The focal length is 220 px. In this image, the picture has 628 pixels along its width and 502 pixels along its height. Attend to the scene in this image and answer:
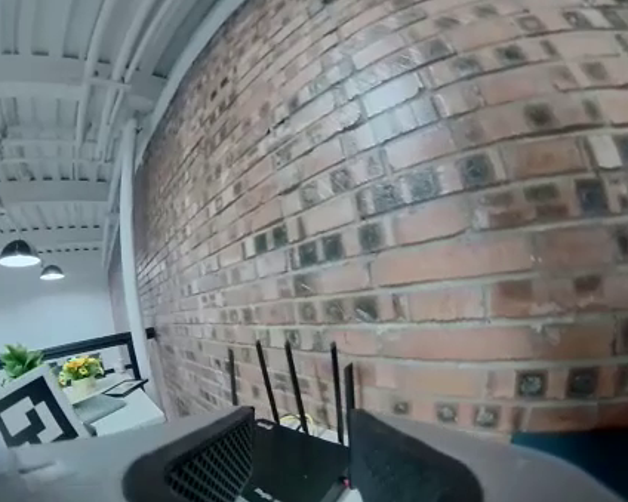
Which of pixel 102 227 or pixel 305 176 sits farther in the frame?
pixel 102 227

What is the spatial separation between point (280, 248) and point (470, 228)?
0.374 metres

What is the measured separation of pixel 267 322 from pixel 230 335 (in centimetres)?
20.4

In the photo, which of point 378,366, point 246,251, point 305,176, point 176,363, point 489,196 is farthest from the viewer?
point 176,363

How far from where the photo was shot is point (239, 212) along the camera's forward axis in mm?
623

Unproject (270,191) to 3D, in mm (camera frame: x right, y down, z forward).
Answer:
(-104, -146, 542)

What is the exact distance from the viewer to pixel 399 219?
1.157 ft

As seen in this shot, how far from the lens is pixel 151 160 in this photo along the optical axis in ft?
4.373

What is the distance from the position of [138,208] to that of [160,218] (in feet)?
2.494

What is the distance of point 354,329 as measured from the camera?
0.386 meters

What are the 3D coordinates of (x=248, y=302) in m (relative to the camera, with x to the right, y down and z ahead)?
(-0.183, 0.140, 0.588)

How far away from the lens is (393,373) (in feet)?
1.093

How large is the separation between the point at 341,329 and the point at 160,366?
160.5 cm

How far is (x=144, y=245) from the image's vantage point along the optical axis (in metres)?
1.404

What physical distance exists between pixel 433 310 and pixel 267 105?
2.047 feet

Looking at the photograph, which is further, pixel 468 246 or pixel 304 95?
pixel 304 95

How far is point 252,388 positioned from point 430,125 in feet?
2.487

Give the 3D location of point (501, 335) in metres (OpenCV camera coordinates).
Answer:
(0.262, 0.103, 0.244)

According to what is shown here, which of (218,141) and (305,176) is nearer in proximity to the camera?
(305,176)

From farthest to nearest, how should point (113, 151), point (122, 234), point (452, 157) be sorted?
1. point (113, 151)
2. point (122, 234)
3. point (452, 157)

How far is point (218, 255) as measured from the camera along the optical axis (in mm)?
693

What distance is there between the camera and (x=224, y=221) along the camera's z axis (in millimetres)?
674

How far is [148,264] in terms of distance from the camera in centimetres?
132.5
